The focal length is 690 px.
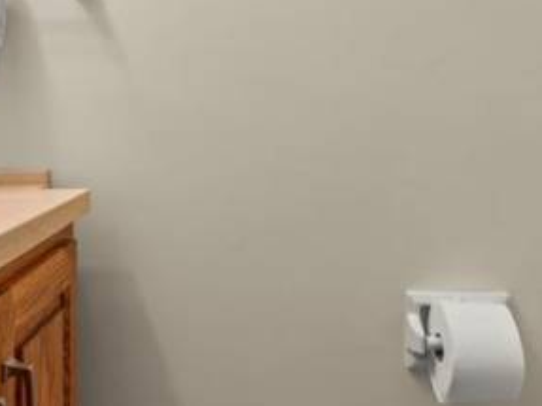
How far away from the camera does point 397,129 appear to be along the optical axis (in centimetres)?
118

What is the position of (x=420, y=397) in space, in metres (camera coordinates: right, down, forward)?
(0.26, 0.32, 1.24)

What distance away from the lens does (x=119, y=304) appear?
4.07 ft

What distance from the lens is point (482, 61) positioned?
3.81 ft

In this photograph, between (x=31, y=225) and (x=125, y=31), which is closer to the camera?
(x=31, y=225)

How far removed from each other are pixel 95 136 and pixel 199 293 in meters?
0.33

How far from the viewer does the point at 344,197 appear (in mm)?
1202

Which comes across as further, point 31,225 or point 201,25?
point 201,25

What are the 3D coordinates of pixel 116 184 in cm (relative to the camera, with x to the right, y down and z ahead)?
(-27, -4, 121)

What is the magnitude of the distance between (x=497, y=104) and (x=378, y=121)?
207mm

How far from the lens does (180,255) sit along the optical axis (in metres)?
1.23

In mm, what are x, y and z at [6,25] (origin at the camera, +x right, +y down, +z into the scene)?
(-463, -314, 1172)

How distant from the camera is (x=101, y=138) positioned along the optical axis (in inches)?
47.1

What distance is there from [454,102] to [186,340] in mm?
623

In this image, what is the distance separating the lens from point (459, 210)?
3.94 feet

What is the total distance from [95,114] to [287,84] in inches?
13.4

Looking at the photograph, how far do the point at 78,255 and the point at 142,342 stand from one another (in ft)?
0.62

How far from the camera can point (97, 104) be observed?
1188 mm

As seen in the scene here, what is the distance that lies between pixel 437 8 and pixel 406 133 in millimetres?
222

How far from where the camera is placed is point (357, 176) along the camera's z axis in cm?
120
